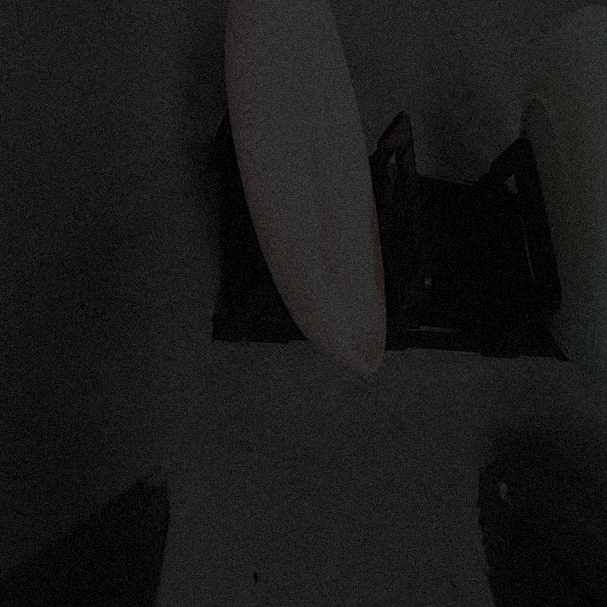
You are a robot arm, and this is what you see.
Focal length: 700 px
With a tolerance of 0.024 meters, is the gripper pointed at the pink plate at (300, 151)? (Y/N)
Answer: N
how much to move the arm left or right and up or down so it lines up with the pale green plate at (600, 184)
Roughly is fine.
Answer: right: 0.12 meters; up: 0.02 meters
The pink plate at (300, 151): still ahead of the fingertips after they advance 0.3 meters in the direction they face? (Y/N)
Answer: N
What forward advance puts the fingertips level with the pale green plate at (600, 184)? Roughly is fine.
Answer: around 0.20 meters
